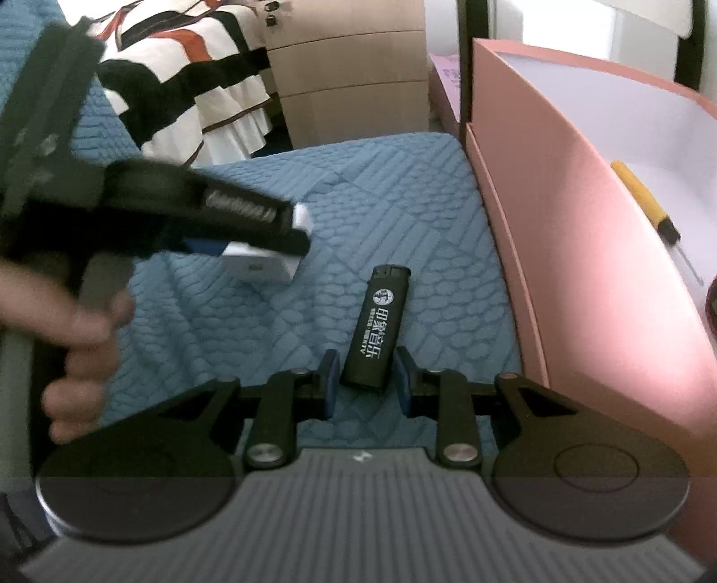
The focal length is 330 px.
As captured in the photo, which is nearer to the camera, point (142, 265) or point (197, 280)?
point (197, 280)

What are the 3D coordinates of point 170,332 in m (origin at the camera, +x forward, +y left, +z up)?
(0.220, 0.146, -0.039)

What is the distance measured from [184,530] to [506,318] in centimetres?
18.8

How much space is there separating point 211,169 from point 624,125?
0.47 m

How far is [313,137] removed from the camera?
2.988 ft

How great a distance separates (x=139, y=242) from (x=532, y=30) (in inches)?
42.97

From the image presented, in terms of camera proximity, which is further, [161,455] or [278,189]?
[278,189]

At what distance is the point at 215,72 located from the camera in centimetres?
55.0

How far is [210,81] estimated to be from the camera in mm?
538

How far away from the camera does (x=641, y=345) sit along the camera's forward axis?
64 millimetres

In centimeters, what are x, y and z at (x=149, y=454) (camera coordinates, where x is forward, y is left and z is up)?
(4.9, 4.2, -3.4)

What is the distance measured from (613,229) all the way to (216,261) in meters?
0.27

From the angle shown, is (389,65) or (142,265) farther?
(389,65)

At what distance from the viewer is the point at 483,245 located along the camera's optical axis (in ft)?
0.73

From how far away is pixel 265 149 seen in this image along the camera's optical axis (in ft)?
2.97

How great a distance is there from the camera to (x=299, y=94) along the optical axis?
795mm

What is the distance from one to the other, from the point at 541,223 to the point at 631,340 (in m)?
0.08

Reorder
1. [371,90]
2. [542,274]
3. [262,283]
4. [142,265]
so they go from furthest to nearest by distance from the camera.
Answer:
[371,90] > [142,265] > [262,283] > [542,274]

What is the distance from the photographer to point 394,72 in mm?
747

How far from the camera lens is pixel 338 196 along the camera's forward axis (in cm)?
28.1

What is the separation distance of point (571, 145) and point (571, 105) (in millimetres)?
224

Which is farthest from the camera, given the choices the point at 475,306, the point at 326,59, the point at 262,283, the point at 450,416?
the point at 326,59

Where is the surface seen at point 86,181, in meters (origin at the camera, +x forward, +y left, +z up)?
(0.080, 0.093, 0.033)
